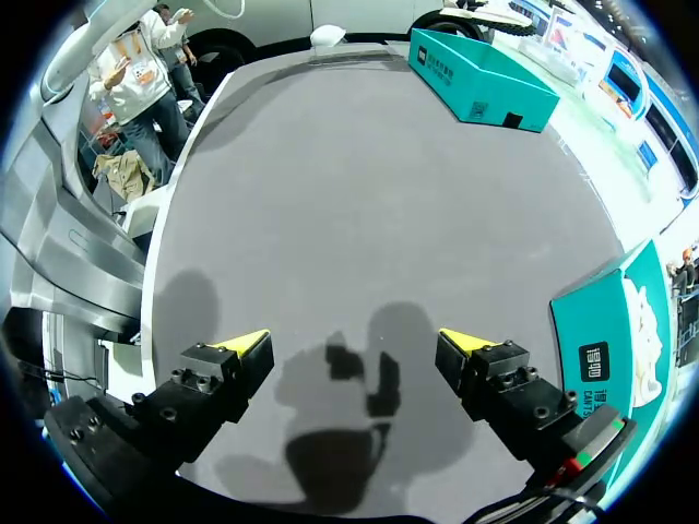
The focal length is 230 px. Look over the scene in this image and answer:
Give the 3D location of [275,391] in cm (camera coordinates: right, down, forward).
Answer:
(-9.1, 16.2, 22.1)

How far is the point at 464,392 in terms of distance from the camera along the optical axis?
2.78 inches

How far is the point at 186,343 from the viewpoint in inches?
9.50

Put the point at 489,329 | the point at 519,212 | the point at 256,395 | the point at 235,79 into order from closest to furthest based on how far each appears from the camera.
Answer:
the point at 256,395, the point at 489,329, the point at 519,212, the point at 235,79

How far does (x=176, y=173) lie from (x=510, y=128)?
79.7 centimetres

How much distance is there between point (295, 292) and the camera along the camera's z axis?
0.891ft

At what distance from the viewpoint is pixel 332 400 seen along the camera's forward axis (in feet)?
0.715

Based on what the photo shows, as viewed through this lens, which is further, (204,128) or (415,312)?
(204,128)

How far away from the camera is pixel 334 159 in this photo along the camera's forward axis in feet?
1.178

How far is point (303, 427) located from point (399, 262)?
234mm

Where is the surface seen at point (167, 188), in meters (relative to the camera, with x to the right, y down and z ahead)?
(-0.405, -0.137, 0.369)

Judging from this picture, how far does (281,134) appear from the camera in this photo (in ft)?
1.301

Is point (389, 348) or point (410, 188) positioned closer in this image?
point (389, 348)

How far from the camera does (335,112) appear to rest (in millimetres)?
421

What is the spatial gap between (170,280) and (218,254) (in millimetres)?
104

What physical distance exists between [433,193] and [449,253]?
0.325ft

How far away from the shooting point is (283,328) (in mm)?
254

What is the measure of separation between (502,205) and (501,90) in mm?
270

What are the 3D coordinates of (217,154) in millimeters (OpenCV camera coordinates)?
(-282, -200, 389)

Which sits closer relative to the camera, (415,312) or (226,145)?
(415,312)

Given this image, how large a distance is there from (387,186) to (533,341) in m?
0.314

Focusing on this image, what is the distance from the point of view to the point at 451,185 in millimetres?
335

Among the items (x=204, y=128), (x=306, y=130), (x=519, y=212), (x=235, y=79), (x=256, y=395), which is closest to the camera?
(x=256, y=395)
